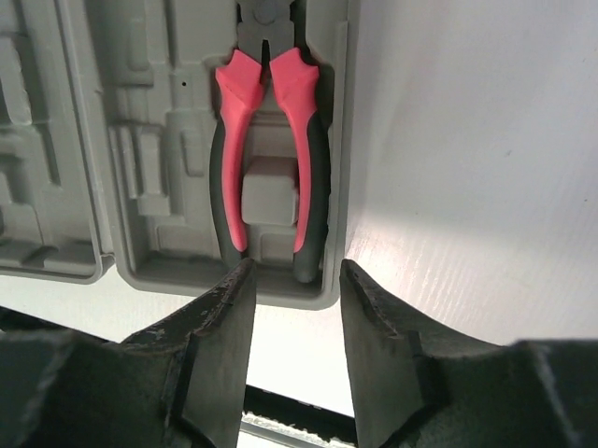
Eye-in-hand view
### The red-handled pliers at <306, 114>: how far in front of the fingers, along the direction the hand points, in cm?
About 5.0 centimetres.

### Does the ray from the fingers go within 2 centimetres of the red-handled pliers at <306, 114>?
No.

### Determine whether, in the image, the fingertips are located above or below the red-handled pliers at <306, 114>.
Below.

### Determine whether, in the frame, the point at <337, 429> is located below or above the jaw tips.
Below.

